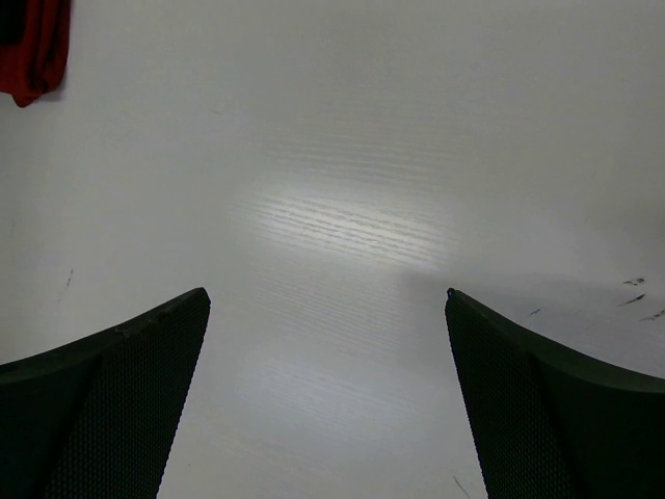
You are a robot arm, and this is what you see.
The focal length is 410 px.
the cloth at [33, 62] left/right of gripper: left
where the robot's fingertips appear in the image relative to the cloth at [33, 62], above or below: below
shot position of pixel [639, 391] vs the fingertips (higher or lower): lower
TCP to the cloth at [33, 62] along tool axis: 31.9 centimeters
